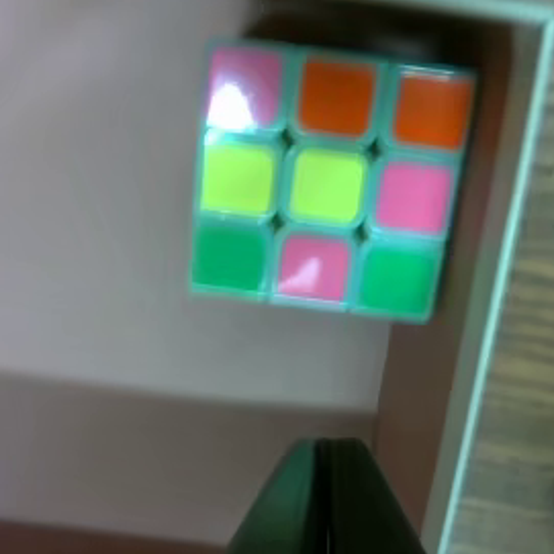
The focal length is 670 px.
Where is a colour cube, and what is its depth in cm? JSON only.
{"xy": [334, 142], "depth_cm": 13.8}
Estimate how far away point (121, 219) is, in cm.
20.4
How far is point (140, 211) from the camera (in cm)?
20.3
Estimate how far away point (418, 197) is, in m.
0.141
